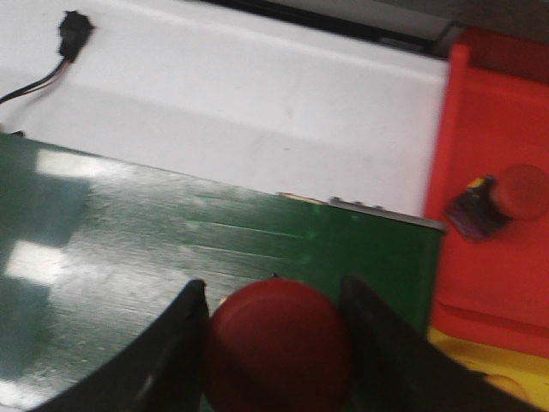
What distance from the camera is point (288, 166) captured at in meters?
0.343

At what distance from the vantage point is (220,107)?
35.7 cm

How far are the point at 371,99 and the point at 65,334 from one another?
288 mm

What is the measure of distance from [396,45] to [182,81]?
0.194 metres

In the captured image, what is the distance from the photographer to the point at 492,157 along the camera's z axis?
0.352 m

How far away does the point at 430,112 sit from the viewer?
0.365 meters

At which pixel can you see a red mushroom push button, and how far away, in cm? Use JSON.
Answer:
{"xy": [276, 344], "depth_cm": 9.2}

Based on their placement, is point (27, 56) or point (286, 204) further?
point (27, 56)

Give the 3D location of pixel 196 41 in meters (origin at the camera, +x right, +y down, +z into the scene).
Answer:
(-0.067, -0.136, 0.375)

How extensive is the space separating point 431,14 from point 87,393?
35.0cm

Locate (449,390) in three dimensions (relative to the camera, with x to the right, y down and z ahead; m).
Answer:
(0.027, 0.030, 0.065)

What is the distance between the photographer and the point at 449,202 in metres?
0.326

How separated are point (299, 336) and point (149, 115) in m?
0.295

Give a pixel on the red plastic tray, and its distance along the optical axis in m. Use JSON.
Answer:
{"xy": [497, 249], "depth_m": 0.331}

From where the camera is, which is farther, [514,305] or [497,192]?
[514,305]

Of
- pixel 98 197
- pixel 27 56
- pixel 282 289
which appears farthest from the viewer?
pixel 27 56

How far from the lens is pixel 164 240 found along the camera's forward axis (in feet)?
0.836

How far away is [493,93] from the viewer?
14.49 inches

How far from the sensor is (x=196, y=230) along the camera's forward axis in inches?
10.14
